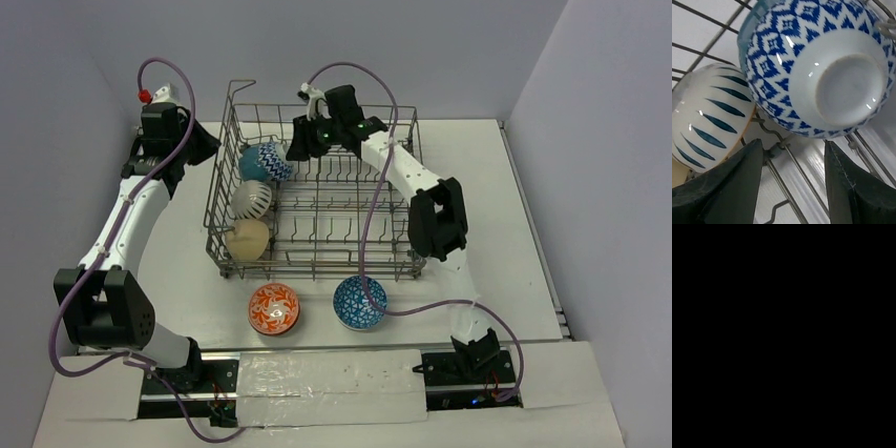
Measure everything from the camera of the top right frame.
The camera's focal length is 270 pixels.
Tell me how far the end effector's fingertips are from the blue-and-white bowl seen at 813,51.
55 mm
